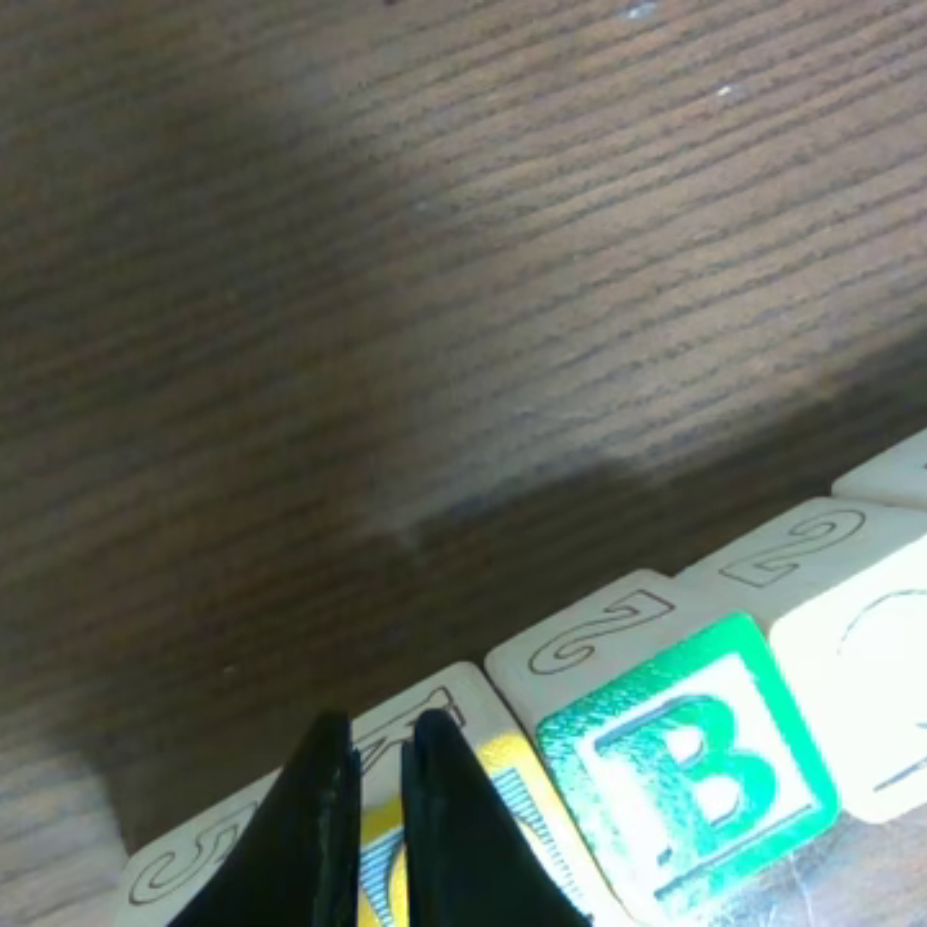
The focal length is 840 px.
What's the distance to the green block from the camera position?
(1) 5.9 cm
(2) 10.0 cm
Answer:
2
Find the left/right offset of the green block relative to the tips of the gripper.
(1) left: 3.8 cm
(2) right: 3.8 cm
Answer:
2
wrist cam: the green block above or below the jaws' center line, how far
Give it in centimeters.
Answer:
down: 0.5 cm
